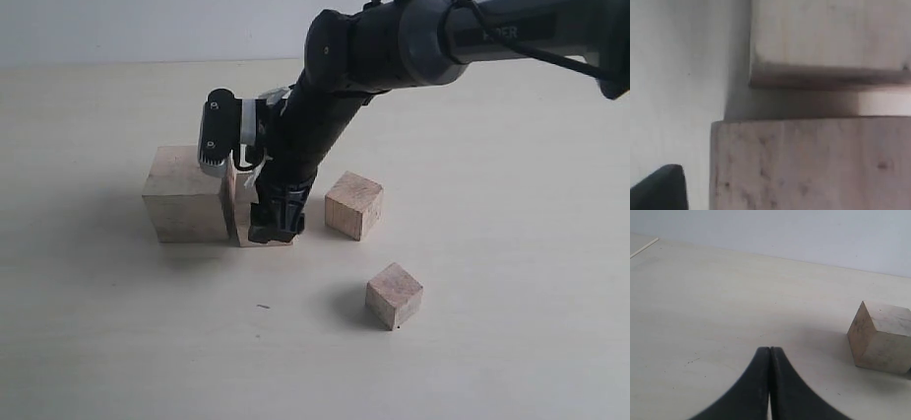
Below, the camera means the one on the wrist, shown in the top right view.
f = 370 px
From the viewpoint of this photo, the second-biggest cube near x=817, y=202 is 0.097 m away.
